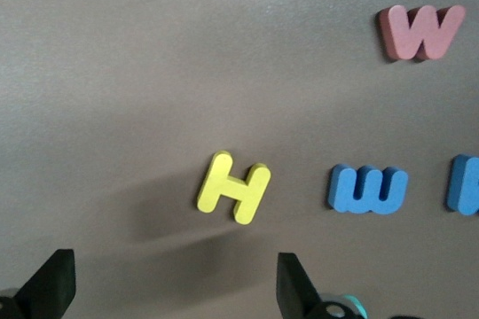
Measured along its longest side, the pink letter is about 0.033 m.
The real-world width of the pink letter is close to 0.024 m.
